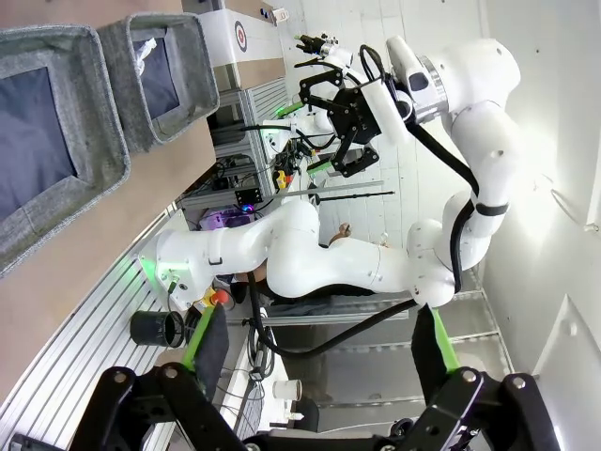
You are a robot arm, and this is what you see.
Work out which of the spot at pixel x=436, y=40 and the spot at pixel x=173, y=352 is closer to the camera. The spot at pixel x=173, y=352
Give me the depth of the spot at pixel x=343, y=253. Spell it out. Seventy-one centimetres
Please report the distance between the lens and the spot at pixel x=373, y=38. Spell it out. Two hundred seventy-five centimetres
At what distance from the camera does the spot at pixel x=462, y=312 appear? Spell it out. Three hundred thirty-four centimetres
